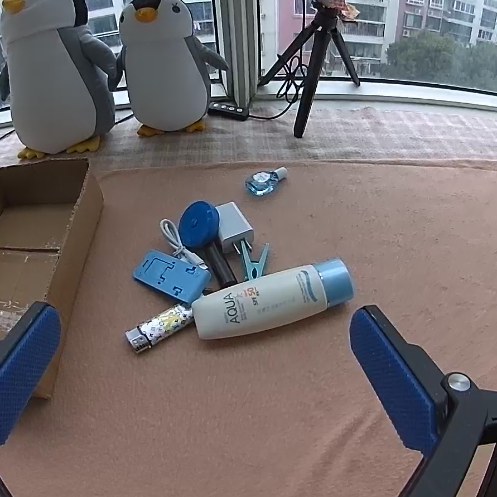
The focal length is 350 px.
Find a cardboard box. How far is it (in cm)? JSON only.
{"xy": [17, 245], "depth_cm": 37.8}
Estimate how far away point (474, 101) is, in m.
0.523
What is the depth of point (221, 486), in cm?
19.5
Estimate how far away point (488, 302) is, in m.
0.263
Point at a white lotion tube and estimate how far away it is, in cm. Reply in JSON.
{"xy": [280, 298], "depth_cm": 27.9}
